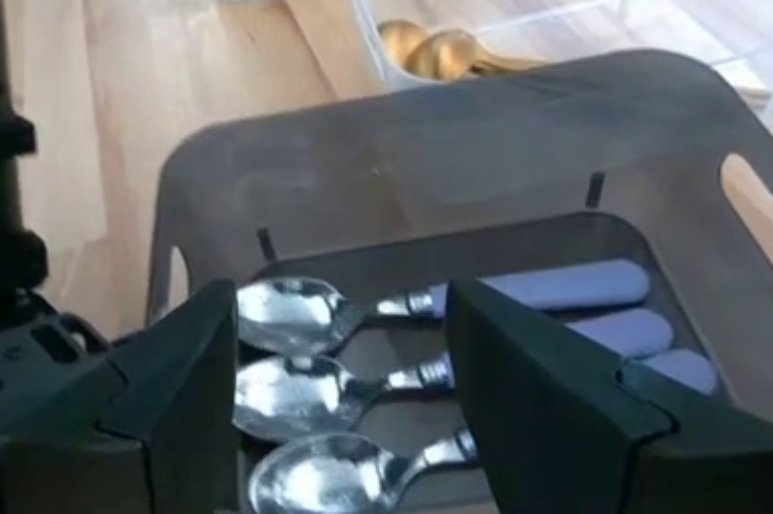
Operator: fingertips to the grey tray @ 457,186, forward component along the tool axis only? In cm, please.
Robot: 15.6cm
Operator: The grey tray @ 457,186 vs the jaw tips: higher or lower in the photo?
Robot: higher
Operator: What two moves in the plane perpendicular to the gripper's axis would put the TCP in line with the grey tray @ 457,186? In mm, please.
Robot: 58mm right / 38mm down
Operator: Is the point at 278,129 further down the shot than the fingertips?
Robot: no
